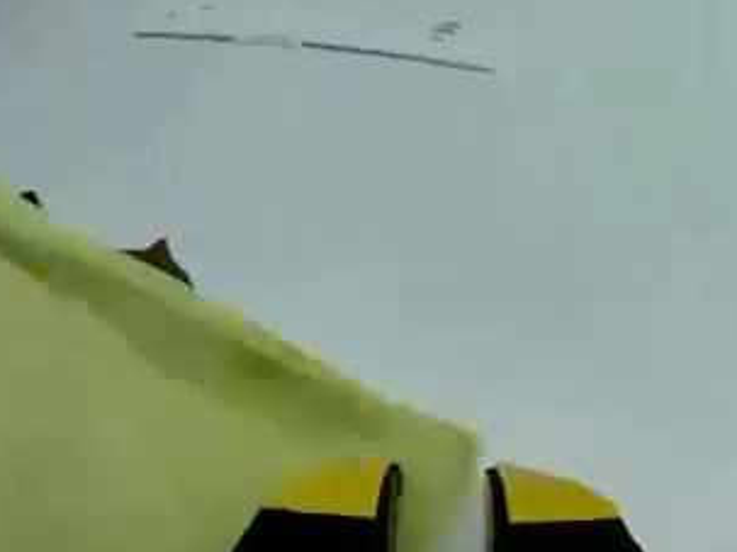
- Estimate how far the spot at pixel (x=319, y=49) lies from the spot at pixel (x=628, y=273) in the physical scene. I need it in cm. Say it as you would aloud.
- Twenty-one centimetres.
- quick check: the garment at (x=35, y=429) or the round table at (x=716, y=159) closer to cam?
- The garment.
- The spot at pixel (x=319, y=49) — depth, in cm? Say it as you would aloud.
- Twenty-eight centimetres.
